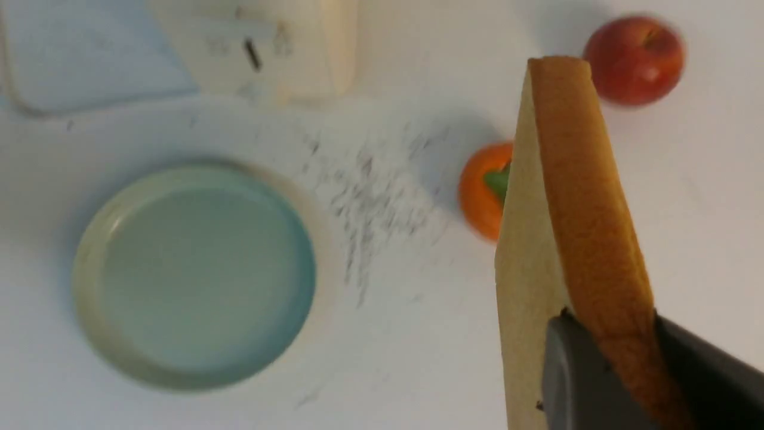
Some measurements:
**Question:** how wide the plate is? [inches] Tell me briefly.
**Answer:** 7.4 in or so.

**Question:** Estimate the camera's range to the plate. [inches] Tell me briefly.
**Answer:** The camera is 17.1 in from the plate.

